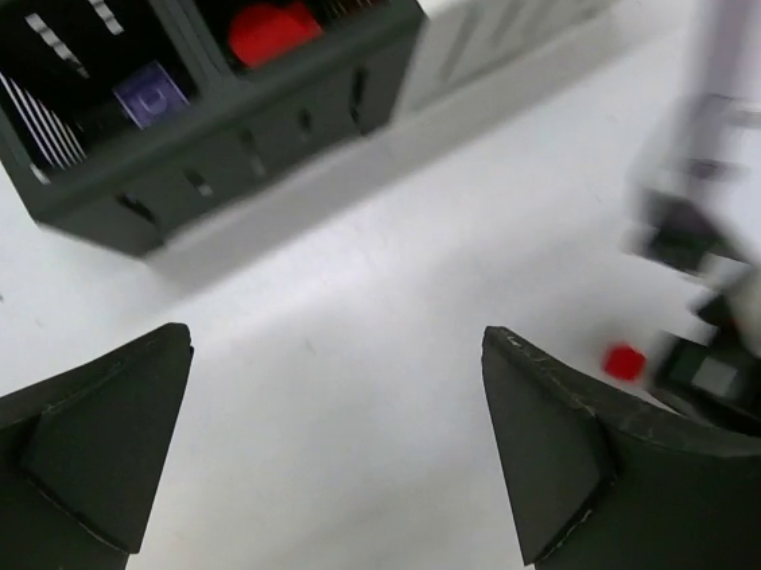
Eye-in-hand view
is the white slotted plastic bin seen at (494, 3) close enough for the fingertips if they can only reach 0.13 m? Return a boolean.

False

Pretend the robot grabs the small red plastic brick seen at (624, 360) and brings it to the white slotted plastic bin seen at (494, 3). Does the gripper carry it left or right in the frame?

Left.

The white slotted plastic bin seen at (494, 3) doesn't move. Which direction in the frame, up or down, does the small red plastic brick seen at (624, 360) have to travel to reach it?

Up.

